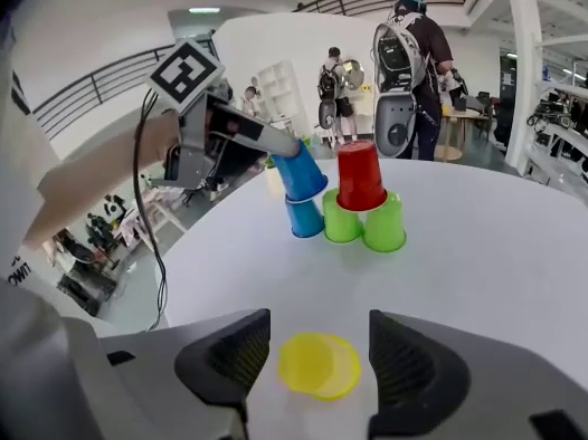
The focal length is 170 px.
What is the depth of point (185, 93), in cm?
10.9
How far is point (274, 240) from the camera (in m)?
0.34
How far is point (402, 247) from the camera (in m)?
0.26
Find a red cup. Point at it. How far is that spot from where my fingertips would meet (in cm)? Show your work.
Where the fingertips would meet: pixel (309, 307), depth ≈ 10.7 cm
Red cup: pixel (363, 192), depth ≈ 19.6 cm
Ahead = object depth − fingertip depth = 19.6 − 10.7 = 8.9 cm
Right of the fingertips ≈ 6.0 cm
Down from the fingertips ≈ -9.4 cm
Distance = √(ahead² + right² + down²) = √(8.9² + 6.0² + (-9.4)²) = 14.3 cm
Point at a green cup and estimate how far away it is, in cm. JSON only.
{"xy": [386, 236], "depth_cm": 24.6}
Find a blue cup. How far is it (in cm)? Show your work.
Pixel: (304, 181)
Edges: (283, 181), (315, 164)
Apparent span = √((315 − 283)² + (181 − 164)²) = 36 px
True span ≈ 4.9 cm
Distance = focal length × true span / apparent span = 170 × 4.9 / 36 = 23.1 cm
